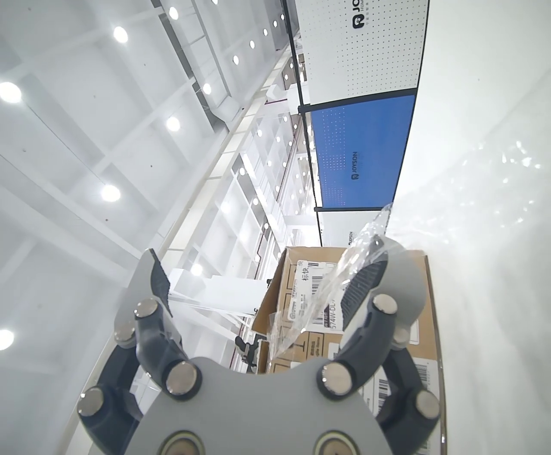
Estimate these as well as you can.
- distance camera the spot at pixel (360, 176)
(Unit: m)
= 2.439
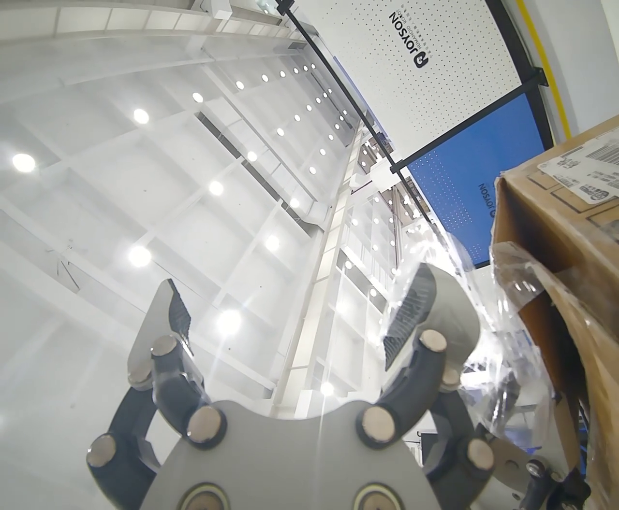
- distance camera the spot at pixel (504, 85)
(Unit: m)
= 1.475
